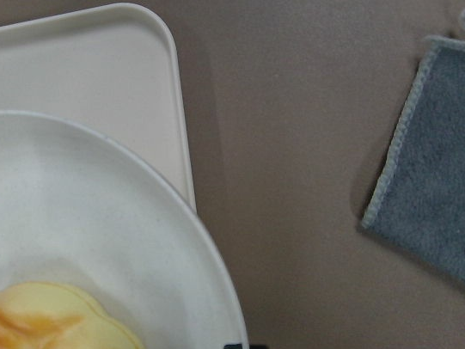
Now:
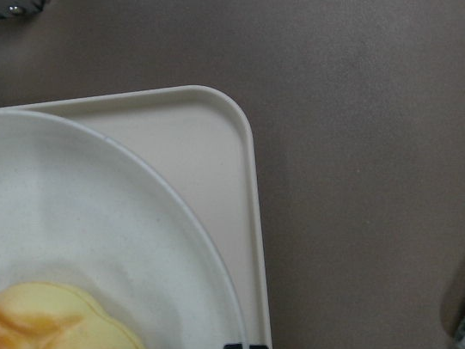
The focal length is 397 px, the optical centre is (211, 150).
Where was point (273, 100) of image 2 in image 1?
[199, 14]
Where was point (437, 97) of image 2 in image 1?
[350, 1]
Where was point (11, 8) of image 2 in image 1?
out of view
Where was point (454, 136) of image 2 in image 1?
[365, 37]
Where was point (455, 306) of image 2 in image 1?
[362, 193]
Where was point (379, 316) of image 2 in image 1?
[296, 206]
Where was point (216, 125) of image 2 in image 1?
[146, 42]
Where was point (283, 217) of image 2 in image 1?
[210, 123]
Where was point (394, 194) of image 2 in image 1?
[309, 96]
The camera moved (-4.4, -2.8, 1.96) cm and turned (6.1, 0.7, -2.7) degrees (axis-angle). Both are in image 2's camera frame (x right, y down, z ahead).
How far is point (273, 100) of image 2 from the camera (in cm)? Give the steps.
Same point in image 1: (199, 14)
Lens distortion: small
With the camera's turn undone = (199, 14) rotated by (-6.1, -0.7, 2.7) degrees = (200, 59)
Parallax in x = 200 − 273 = -73 px
Pixels from centre = 200 − 211 = -11 px
Depth = (focal length × move right − pixels from centre × move ahead) ÷ parallax = (397 × (-4.4) − (-11) × 1.96) ÷ (-73) = (-1746.8 − (-21.56)) ÷ (-73) = -1725.24 ÷ (-73) = 23.6 cm
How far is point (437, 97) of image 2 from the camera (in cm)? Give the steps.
Same point in image 1: (350, 1)
Lens distortion: small
With the camera's turn undone = (350, 1) rotated by (-6.1, -0.7, 2.7) degrees = (346, 54)
Parallax in x = 346 − 437 = -91 px
Pixels from centre = 346 − 211 = 135 px
Depth = (focal length × move right − pixels from centre × move ahead) ÷ parallax = (397 × (-4.4) − 135 × 1.96) ÷ (-91) = (-1746.8 − 264.6) ÷ (-91) = -2011.4 ÷ (-91) = 22.1 cm
